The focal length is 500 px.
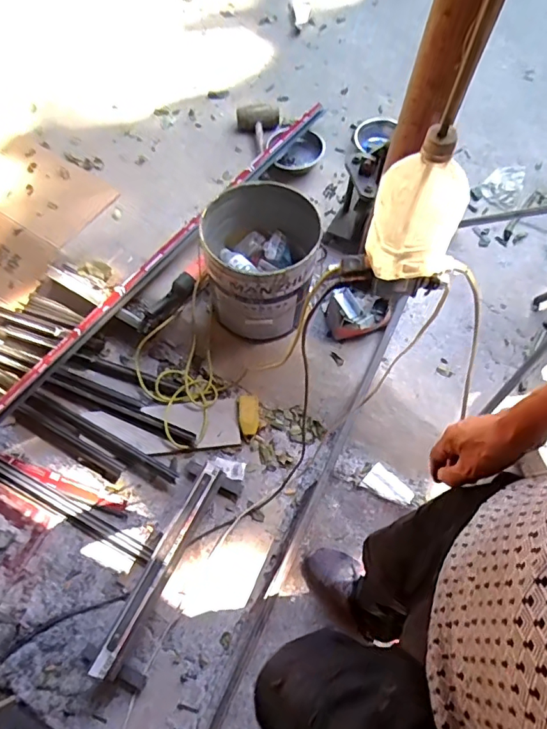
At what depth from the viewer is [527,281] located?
1.490 meters

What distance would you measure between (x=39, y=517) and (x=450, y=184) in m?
1.182

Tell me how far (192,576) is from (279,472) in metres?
0.327

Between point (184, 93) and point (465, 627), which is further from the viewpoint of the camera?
point (184, 93)

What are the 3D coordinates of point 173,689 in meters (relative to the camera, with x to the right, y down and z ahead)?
(-0.223, 0.724, 1.113)

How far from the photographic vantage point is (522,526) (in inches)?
13.16

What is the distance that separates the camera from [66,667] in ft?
3.678

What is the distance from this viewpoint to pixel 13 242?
145.3cm

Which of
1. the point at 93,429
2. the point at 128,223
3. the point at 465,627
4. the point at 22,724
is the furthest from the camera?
the point at 128,223

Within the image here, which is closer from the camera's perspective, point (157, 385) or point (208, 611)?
point (208, 611)

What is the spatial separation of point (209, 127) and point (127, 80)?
1.247 ft

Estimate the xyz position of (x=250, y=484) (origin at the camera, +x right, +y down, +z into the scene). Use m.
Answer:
(-0.060, 0.311, 1.290)

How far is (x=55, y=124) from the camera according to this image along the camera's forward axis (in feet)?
5.331

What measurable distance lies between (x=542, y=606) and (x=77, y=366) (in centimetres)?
130.5

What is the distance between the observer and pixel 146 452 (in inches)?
50.28

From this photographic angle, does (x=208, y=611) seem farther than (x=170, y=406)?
No

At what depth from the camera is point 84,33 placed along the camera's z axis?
1.835 m

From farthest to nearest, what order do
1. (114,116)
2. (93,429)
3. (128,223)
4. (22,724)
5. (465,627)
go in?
(114,116)
(128,223)
(93,429)
(22,724)
(465,627)

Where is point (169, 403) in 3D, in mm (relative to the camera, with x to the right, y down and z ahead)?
(-277, 103, 1332)

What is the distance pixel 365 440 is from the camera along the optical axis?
1323 millimetres

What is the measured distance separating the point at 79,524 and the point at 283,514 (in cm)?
50.4

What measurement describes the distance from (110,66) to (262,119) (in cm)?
61.1

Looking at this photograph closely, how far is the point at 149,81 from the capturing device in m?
1.757
